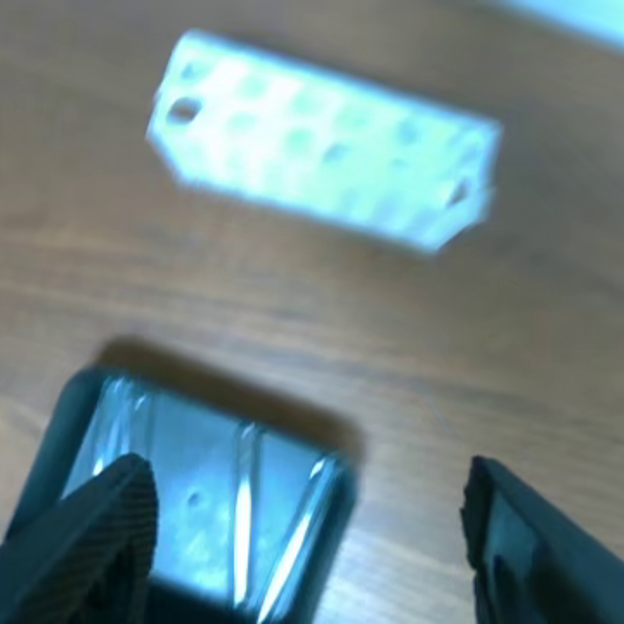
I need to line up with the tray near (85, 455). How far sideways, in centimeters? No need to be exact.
Left by 14 cm

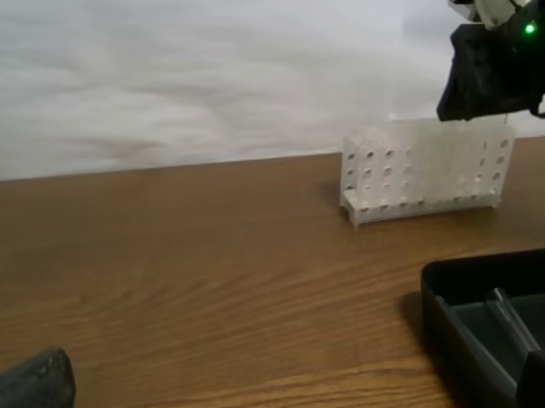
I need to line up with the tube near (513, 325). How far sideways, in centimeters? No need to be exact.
Right by 15 cm

